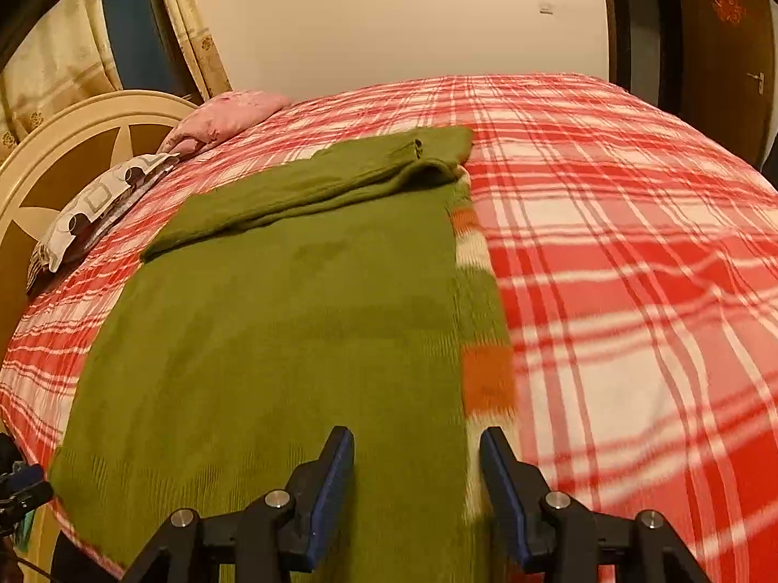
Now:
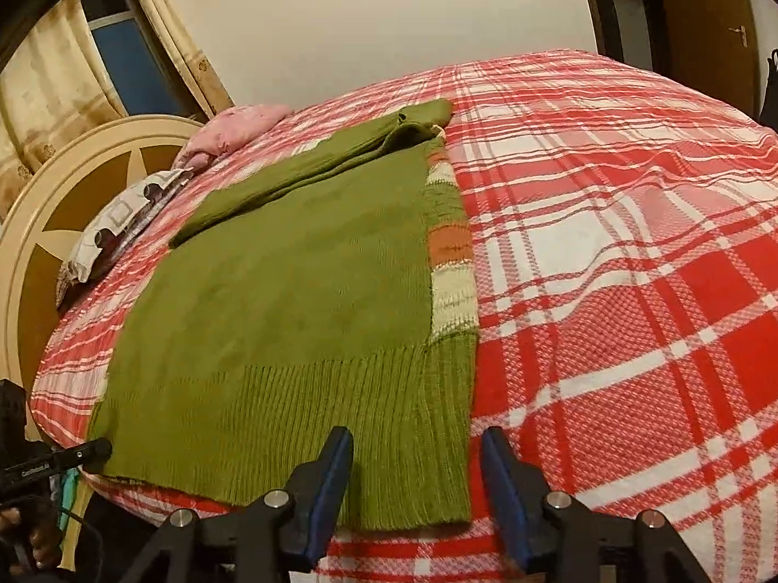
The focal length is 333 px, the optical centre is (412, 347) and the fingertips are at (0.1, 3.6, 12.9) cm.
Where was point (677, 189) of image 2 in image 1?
[733, 320]
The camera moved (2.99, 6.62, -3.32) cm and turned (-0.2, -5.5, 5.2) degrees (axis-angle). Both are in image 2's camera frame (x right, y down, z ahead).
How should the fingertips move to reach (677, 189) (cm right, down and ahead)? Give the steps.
Same point in image 1: (733, 320)
Lens distortion: too large to triangulate
Depth ≈ 14.0 cm
Right of the camera ≈ 16.6 cm
Down from the camera ≈ -9.9 cm
Offset = (right, down, depth) - fingertips = (16.6, -9.9, 14.0) - (0.1, 3.6, 12.9) = (16.5, -13.5, 1.1) cm
Is that point where the fingertips would close? no
